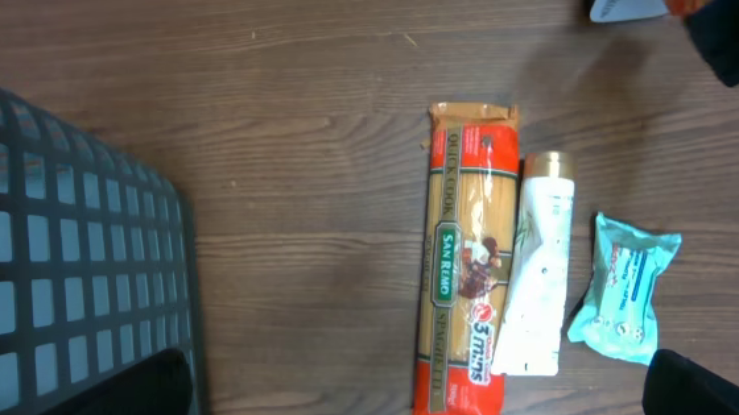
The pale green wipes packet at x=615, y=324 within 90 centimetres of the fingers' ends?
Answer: yes
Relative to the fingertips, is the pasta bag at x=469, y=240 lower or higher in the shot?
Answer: higher
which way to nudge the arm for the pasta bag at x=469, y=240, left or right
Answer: right
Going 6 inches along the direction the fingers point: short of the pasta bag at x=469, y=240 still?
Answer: yes
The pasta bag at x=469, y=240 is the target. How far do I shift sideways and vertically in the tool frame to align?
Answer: right 5.5 centimetres, then down 12.0 centimetres
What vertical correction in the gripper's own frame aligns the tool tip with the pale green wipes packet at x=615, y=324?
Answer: down 18.7 centimetres
